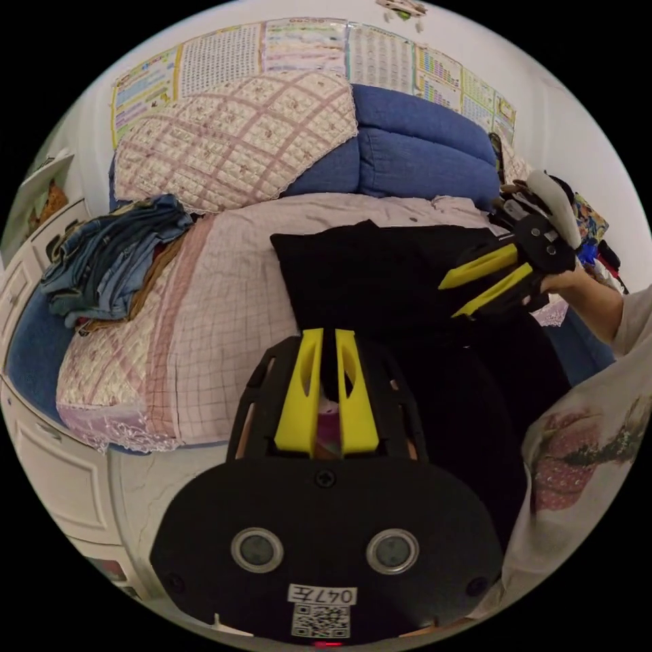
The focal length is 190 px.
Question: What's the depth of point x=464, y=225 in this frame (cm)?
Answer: around 78.4 cm

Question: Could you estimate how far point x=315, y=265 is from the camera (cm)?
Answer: around 43.0 cm

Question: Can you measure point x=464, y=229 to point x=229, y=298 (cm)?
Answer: around 94.1 cm

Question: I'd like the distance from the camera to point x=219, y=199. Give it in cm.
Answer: around 70.6 cm

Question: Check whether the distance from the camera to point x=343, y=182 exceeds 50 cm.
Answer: yes

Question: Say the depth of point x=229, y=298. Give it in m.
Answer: around 0.408 m

